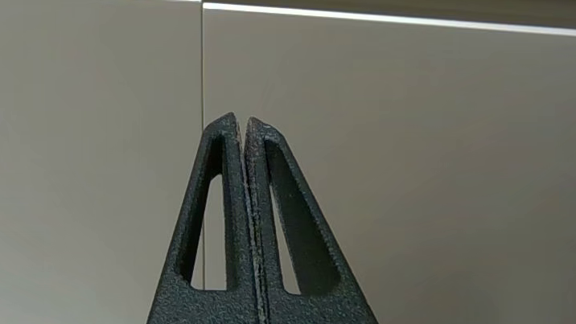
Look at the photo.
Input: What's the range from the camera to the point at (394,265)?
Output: 0.425m
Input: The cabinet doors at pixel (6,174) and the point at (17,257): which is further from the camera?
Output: the point at (17,257)
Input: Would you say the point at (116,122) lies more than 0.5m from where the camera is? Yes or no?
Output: no
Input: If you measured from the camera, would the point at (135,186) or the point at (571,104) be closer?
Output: the point at (571,104)
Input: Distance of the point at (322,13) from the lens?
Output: 0.274m
